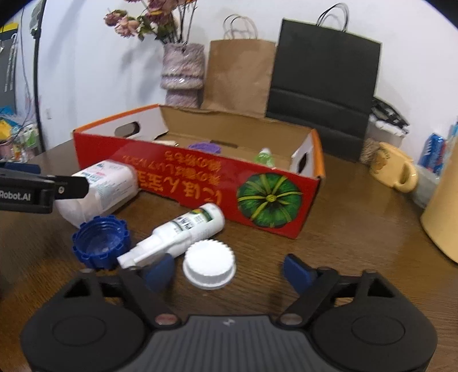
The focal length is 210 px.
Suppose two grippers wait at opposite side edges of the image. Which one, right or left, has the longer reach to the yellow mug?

Left.

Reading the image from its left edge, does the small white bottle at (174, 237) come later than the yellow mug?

No.

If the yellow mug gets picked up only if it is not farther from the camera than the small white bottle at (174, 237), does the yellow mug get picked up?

No.

